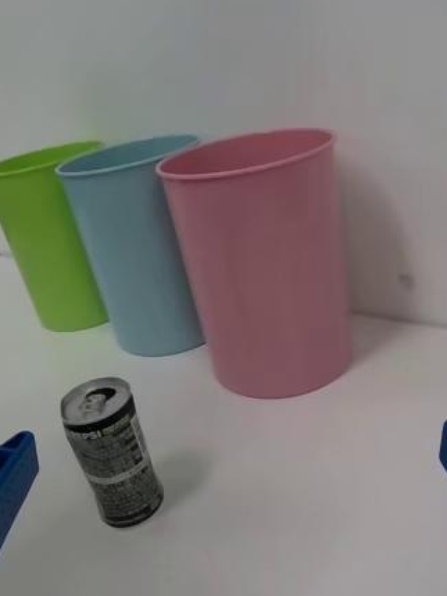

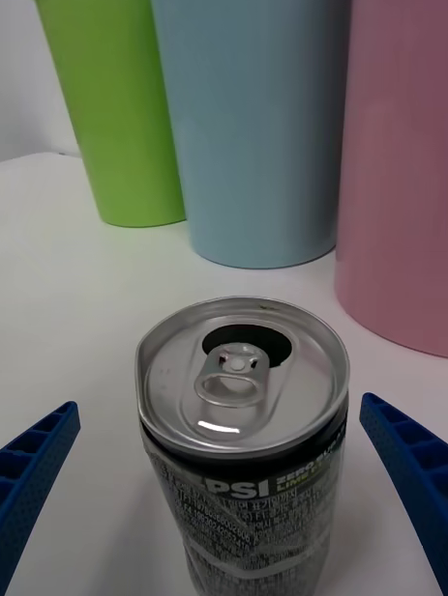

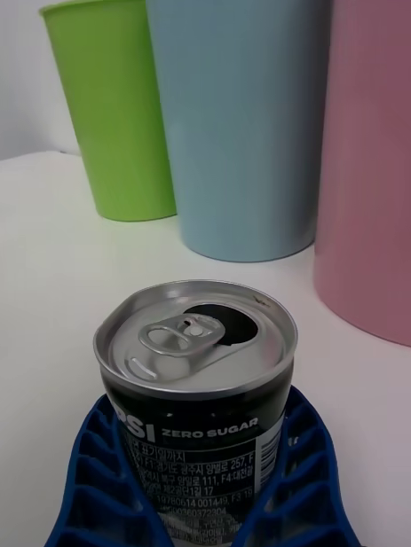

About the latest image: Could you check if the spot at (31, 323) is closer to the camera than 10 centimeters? No
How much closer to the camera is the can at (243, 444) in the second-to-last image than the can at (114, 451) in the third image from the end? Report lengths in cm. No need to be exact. 31 centimeters
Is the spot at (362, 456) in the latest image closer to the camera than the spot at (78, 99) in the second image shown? Yes
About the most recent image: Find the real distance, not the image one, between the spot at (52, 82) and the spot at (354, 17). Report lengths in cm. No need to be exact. Roughly 72 centimeters
